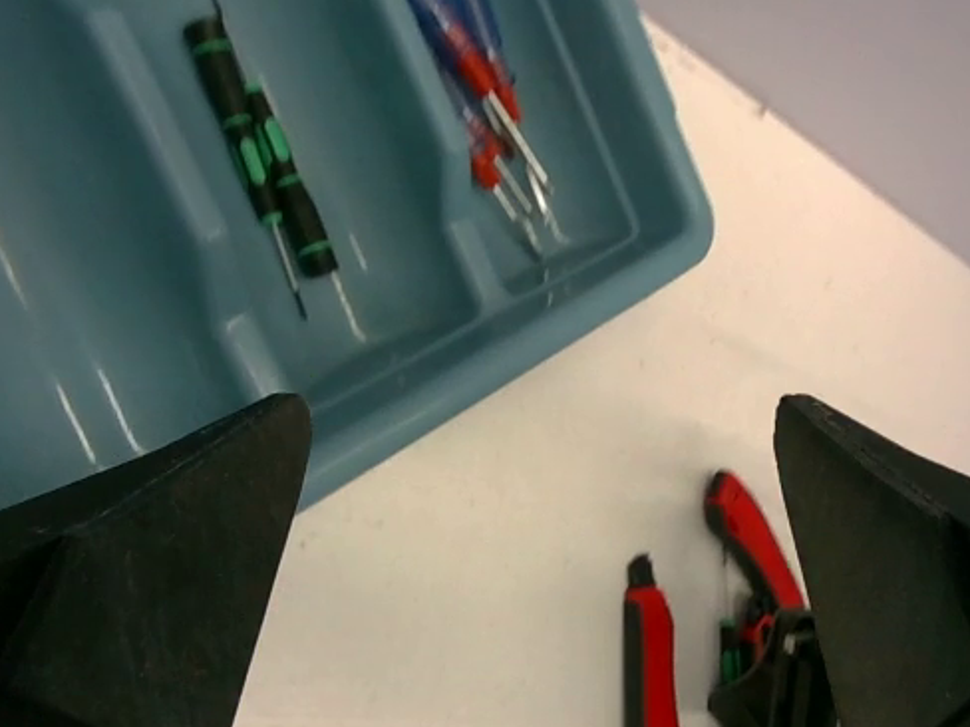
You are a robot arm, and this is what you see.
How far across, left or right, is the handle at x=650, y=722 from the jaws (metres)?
Close to 0.054 m to the right.
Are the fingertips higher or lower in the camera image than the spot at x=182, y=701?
The fingertips are higher in the camera image.
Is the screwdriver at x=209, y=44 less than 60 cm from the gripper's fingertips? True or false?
true
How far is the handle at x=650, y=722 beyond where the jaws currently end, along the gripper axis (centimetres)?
2.6 cm in the pointing direction.
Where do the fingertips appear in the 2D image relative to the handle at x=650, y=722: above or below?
The fingertips appear above the handle at x=650, y=722 in the 2D image.
